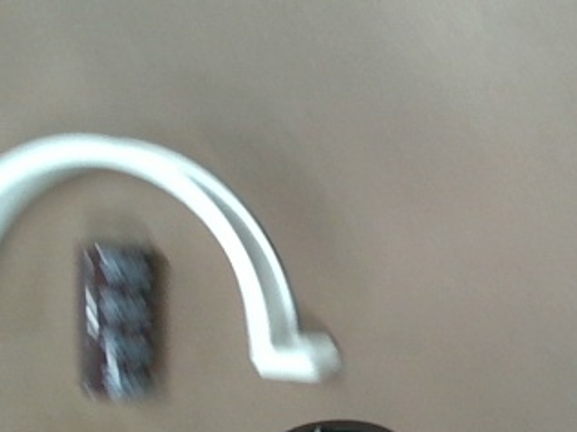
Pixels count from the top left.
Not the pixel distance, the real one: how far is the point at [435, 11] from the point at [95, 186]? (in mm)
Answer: 162 mm
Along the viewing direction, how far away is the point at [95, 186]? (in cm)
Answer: 32.2 cm
